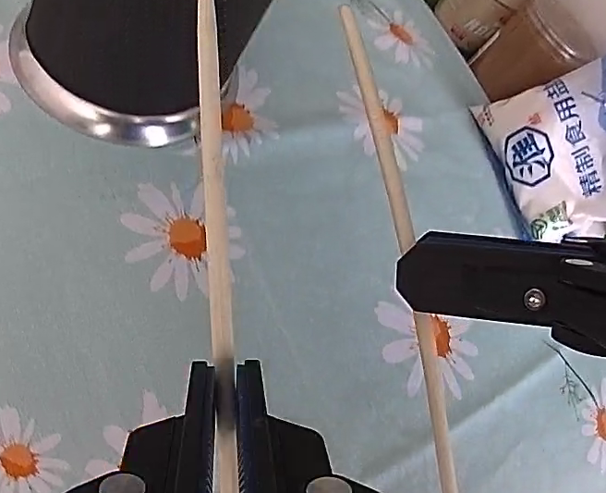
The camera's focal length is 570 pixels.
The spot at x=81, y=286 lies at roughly 21.1 cm from the camera.
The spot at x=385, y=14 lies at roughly 40.5 cm from the camera.
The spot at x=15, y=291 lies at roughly 19.7 cm from the camera.
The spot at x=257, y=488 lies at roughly 8.2 cm from the camera.
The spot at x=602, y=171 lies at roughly 35.2 cm from the camera.
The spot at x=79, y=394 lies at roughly 19.3 cm from the camera.
